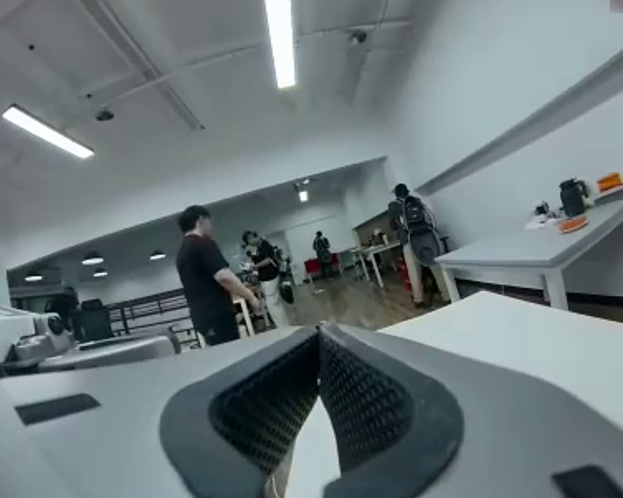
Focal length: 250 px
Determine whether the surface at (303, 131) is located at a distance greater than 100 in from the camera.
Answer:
Yes
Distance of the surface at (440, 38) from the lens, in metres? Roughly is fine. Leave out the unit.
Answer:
1.69
